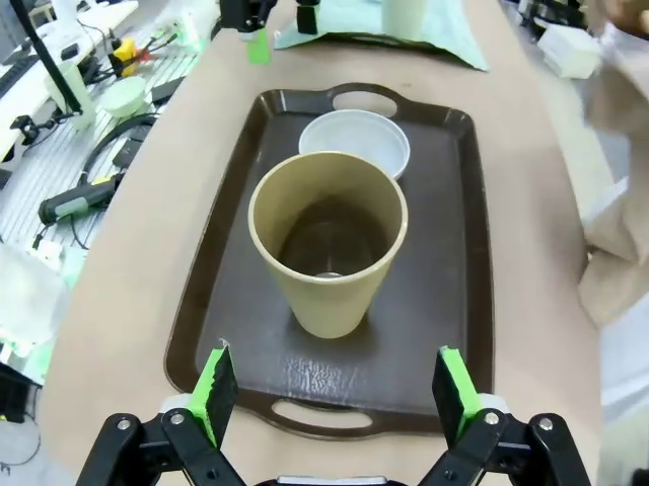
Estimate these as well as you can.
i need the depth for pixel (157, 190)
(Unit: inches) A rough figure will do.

roughly 16 in

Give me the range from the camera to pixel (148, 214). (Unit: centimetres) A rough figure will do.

roughly 40 cm

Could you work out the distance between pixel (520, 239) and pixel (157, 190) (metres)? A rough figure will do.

roughly 0.43 m

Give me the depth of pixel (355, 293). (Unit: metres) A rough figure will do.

roughly 0.20 m

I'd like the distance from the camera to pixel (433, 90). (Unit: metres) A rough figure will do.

roughly 0.50 m

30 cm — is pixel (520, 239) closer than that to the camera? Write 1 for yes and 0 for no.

0

